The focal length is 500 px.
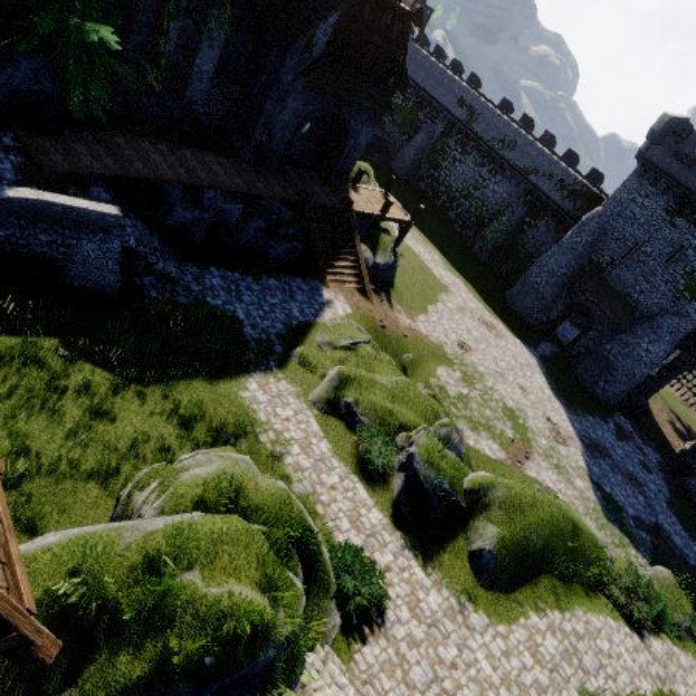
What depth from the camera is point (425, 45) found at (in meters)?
55.1

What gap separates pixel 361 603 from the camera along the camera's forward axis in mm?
11894

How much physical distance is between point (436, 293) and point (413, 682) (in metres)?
26.6

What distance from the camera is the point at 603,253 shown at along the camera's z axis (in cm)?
3745

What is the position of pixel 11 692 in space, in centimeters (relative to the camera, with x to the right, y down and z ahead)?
(-420, 430, 625)

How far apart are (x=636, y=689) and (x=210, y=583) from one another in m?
14.5

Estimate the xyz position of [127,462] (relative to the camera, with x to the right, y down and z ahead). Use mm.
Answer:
(-5678, 2960, 12883)

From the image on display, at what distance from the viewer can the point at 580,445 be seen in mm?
30259

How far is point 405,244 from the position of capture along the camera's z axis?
38858 millimetres

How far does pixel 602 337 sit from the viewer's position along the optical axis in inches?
1498

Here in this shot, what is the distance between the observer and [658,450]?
36.8 metres

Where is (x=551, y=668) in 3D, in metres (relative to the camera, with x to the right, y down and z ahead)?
(5.68, 8.97, 13.77)

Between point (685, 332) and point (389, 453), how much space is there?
29306 millimetres

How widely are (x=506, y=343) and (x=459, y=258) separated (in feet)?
36.2

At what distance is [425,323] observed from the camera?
3111cm

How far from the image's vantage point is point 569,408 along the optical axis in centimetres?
3353

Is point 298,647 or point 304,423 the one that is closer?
point 298,647

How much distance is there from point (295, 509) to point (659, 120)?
37408mm

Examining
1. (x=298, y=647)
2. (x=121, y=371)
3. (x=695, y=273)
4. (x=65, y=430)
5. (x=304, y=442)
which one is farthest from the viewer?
(x=695, y=273)

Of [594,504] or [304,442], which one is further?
[594,504]

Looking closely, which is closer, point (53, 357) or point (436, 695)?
point (436, 695)

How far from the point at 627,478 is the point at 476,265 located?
838 inches

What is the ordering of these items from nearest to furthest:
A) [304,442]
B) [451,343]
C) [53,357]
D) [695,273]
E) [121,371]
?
[53,357] < [121,371] < [304,442] < [451,343] < [695,273]
